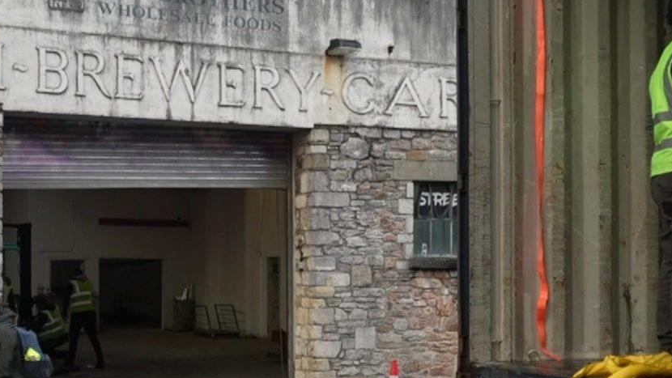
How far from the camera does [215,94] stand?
45.3ft

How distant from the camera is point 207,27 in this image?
45.2 feet

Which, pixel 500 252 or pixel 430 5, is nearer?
pixel 500 252

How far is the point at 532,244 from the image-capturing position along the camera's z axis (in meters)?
5.67

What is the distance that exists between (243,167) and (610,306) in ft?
30.0

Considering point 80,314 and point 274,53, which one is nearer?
point 274,53

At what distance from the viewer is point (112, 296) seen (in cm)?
2987

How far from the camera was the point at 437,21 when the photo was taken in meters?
15.3

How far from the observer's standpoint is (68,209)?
89.8 ft

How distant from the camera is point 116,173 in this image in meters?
13.8

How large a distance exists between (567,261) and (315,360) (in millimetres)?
8947

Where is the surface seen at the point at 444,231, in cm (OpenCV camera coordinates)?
(132, 54, 1539)

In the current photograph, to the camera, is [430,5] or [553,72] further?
[430,5]

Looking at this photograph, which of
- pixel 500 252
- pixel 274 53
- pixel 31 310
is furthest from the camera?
pixel 31 310

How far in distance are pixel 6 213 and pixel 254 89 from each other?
13893 mm

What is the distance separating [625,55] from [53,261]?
890 inches

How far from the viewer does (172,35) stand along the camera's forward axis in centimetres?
1355

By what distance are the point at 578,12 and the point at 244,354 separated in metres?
17.3

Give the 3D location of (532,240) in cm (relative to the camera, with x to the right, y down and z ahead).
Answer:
(88, 24, 567)

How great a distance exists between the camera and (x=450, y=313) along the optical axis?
1528 cm

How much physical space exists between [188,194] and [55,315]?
9977 mm

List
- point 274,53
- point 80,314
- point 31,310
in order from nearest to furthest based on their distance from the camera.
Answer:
point 274,53
point 80,314
point 31,310

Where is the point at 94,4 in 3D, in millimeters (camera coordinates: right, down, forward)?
(-2568, -1963, 13061)
